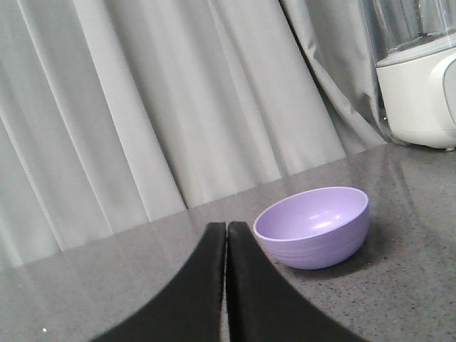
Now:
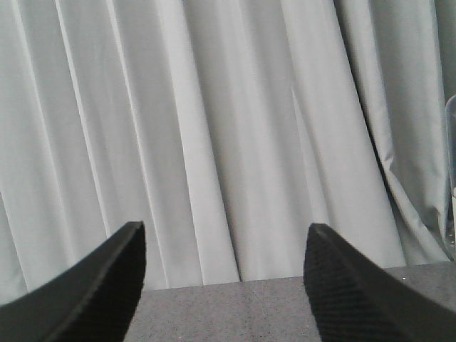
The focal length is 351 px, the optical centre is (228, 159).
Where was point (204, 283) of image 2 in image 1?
[150, 220]
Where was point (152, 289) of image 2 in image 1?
[94, 239]
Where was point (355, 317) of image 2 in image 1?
on the gripper
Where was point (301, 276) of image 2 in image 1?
[245, 189]
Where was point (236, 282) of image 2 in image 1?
[183, 211]
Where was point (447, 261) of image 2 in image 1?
[384, 143]
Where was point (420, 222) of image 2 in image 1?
[352, 109]
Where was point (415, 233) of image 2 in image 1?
[350, 121]
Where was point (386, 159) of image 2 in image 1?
[309, 48]
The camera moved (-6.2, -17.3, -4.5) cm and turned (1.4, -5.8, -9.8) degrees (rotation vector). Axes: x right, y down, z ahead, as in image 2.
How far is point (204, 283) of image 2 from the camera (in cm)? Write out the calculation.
In image 1: (150, 220)
Lens distortion: small
Without the rotation = (150, 220) rotated by (-1.4, 5.8, 9.8) degrees = (176, 217)
Shift in y = 217 - 283 = -66 px
Pixels from centre = 217 - 159 = 58 px
Depth = (focal length * move down - pixels from centre * move ahead) / shift = (351 * (-17.3) - 58 * (-4.5)) / (-66) = (-6072.3 - (-261)) / (-66) = -5811.3 / (-66) = 88.0 cm
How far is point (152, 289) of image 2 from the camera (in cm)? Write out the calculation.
In image 1: (94, 239)
Lens distortion: small
Without the rotation = (94, 239) rotated by (-1.4, 5.8, 9.8) degrees = (121, 225)
Shift in y = 225 - 289 = -64 px
Pixels from centre = 225 - 159 = 66 px
Depth = (focal length * move down - pixels from centre * move ahead) / shift = (351 * (-17.3) - 66 * (-4.5)) / (-64) = (-6072.3 - (-297)) / (-64) = -5775.3 / (-64) = 90.2 cm
